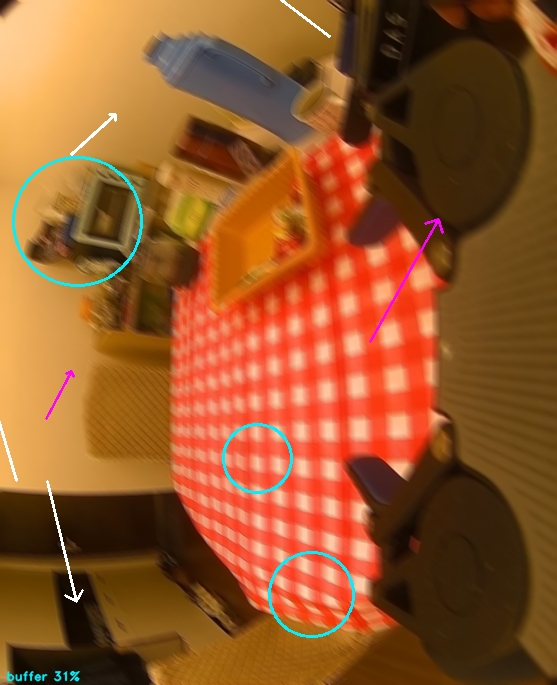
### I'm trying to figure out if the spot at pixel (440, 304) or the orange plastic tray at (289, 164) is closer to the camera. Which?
spot at pixel (440, 304)

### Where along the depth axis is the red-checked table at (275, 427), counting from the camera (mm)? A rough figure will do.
509

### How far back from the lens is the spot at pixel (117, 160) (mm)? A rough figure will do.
1251

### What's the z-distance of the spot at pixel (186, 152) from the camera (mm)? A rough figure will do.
584

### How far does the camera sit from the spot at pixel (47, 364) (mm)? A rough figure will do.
1273

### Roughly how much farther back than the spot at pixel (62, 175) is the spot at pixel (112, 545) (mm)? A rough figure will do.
1329

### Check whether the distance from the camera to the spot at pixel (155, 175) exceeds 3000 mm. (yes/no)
no

